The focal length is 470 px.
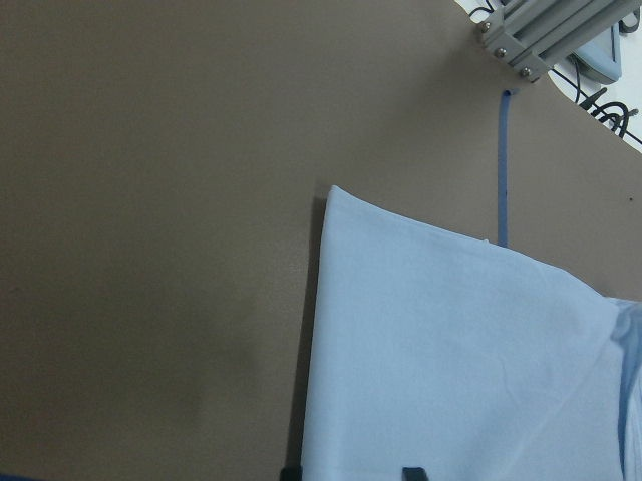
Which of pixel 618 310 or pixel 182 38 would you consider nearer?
pixel 182 38

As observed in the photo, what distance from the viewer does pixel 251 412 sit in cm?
20.8

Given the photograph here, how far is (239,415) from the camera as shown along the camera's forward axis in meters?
0.205

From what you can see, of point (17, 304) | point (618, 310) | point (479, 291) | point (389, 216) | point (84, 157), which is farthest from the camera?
point (618, 310)

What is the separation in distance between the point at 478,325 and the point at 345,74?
0.185m

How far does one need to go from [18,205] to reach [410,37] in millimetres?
295

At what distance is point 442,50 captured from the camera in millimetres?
376

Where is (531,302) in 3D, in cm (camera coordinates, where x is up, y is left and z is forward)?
(-4.2, -14.8, 33.0)

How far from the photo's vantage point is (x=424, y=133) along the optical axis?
1.088 feet

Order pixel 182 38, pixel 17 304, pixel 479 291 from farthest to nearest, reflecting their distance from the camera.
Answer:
pixel 479 291, pixel 182 38, pixel 17 304

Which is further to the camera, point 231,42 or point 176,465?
point 231,42

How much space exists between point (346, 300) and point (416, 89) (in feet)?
0.587

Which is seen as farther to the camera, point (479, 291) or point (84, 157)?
point (479, 291)

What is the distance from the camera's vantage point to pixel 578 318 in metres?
0.352

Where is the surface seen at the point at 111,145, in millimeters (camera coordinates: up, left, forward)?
(45, 96, 213)

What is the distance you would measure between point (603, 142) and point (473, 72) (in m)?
0.185

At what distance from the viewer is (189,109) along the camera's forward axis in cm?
24.0

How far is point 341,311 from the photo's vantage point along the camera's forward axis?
248 millimetres

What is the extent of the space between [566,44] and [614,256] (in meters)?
0.188

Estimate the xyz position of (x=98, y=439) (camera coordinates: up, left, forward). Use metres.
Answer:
(-0.074, 0.084, 0.175)

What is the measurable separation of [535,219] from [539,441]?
165mm

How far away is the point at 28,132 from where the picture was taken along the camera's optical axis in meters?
0.197

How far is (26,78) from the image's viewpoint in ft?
0.667
